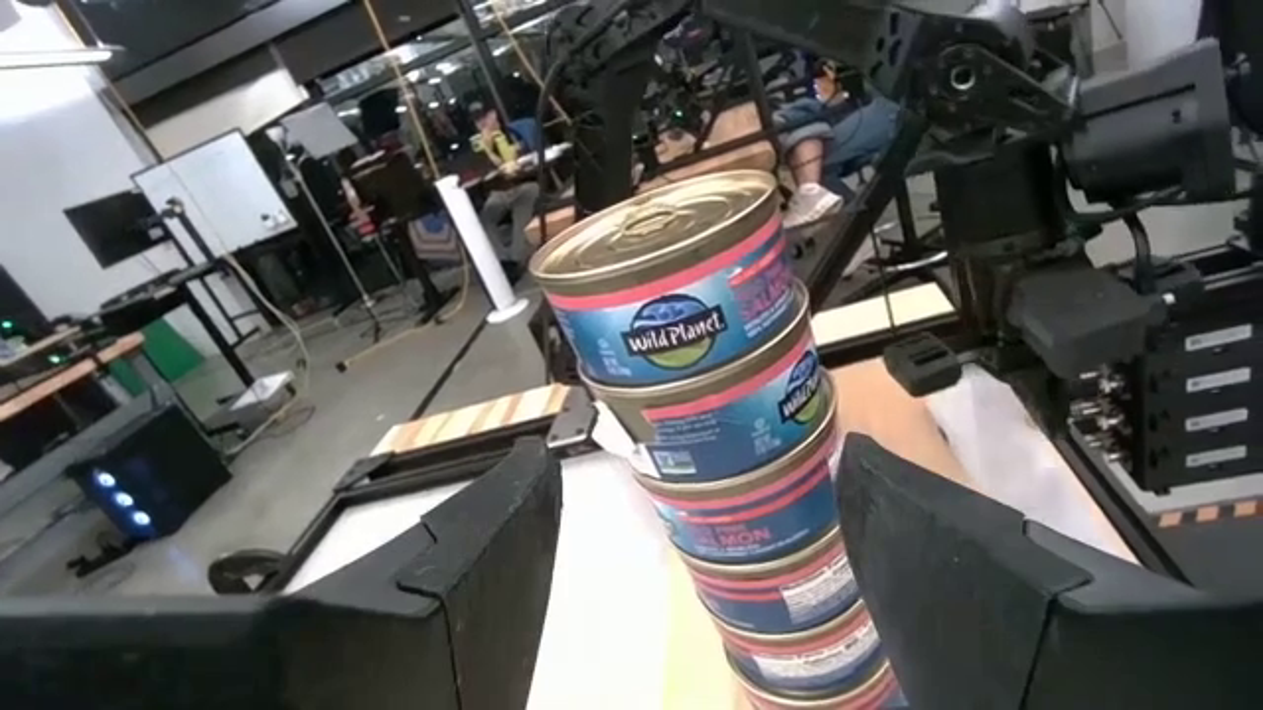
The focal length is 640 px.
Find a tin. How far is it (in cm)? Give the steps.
Pixel: (664, 277)
Edge pixels: (559, 321), (784, 246)
Size in the image = sqrt((784 - 559)^2 + (321 - 246)^2) = 237 px
Physical size ≈ 5.7 cm
Depth = focal length * physical size / size in the image = 640 * 5.7 / 237 = 15.4 cm
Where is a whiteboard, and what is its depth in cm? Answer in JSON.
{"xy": [212, 176], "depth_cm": 398.6}
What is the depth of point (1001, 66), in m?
0.311
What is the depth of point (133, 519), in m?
3.129
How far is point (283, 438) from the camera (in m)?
3.739
